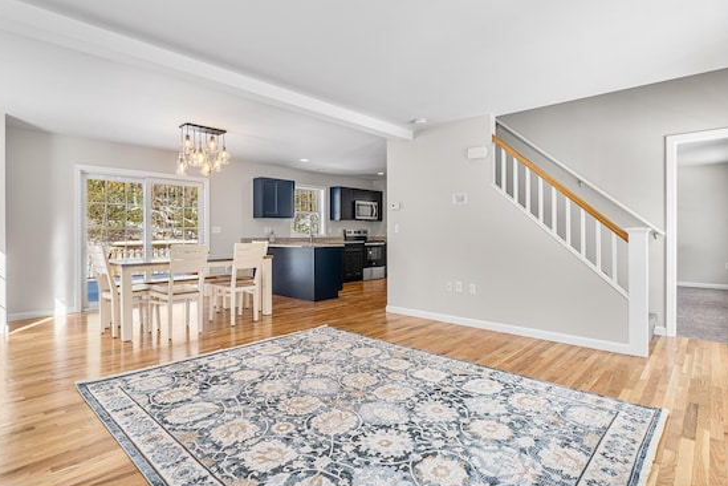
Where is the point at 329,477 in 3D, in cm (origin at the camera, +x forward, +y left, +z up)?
(176, 15, -102)

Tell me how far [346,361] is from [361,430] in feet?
3.74

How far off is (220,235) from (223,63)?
4.40 meters

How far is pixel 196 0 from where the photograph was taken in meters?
2.20

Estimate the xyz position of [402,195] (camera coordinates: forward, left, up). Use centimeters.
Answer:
(528, -52, 64)

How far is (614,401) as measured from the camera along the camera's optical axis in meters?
2.54

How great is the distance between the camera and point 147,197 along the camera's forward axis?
6.14 m

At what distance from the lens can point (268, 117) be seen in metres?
4.50

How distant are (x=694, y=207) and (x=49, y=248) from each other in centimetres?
1092

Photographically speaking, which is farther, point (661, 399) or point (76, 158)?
point (76, 158)

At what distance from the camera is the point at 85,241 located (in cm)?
560

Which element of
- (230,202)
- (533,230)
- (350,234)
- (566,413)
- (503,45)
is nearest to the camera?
(566,413)

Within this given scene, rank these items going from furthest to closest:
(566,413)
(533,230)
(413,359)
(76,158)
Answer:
(76,158) → (533,230) → (413,359) → (566,413)

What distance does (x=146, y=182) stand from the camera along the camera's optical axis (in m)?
6.12

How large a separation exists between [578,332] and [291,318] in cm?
322

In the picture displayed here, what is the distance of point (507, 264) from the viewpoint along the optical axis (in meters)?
4.34

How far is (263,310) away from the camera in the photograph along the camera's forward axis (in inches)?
205

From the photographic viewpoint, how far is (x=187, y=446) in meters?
2.01

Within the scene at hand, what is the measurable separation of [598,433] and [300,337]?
2679 millimetres

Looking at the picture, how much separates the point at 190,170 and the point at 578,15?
5.85m

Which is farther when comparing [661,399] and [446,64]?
[446,64]

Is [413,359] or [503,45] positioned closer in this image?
[503,45]

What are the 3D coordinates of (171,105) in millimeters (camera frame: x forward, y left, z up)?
(4005, 1970, 1411)
